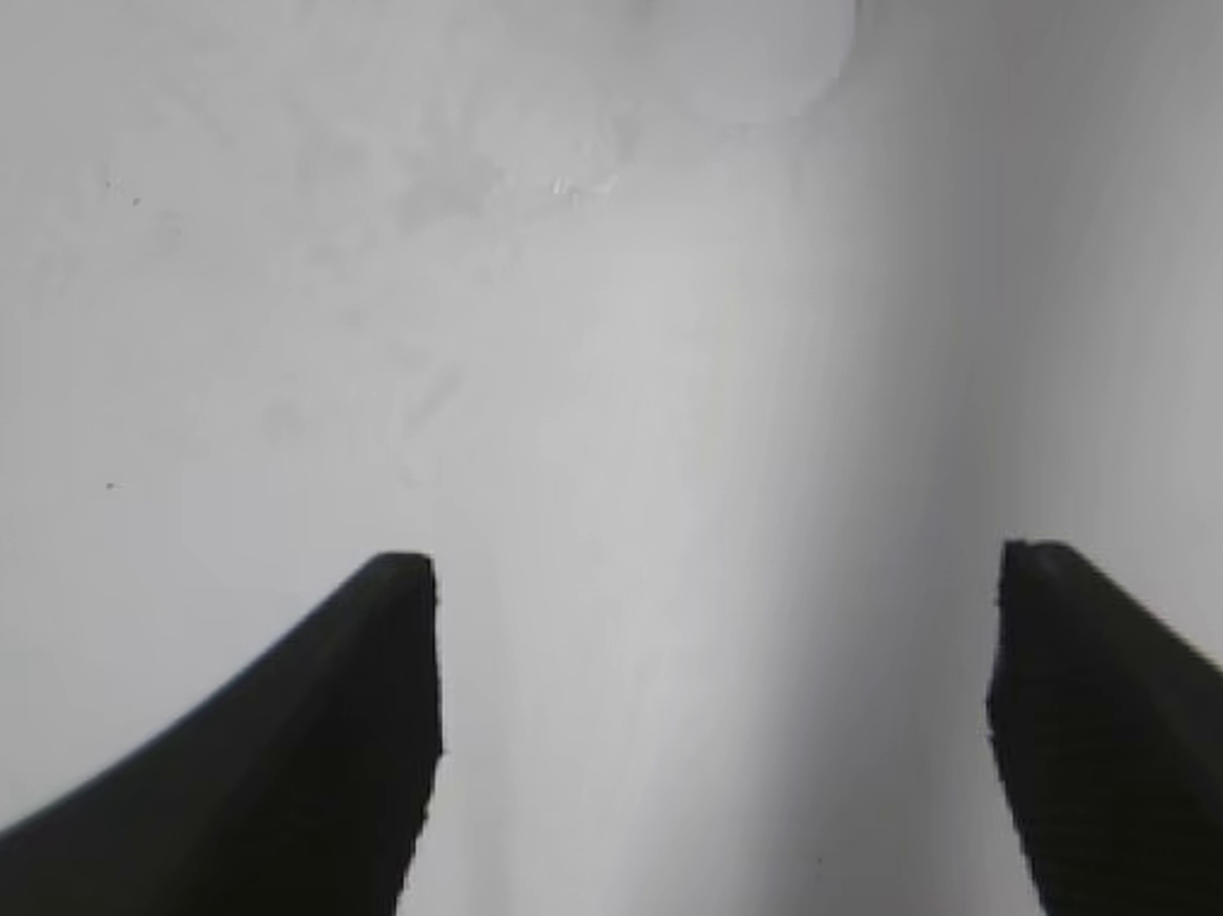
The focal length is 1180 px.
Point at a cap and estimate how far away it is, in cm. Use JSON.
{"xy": [760, 18], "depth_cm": 23.0}
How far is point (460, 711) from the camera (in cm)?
29.9
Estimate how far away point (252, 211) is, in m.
0.252
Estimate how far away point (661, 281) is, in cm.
25.2
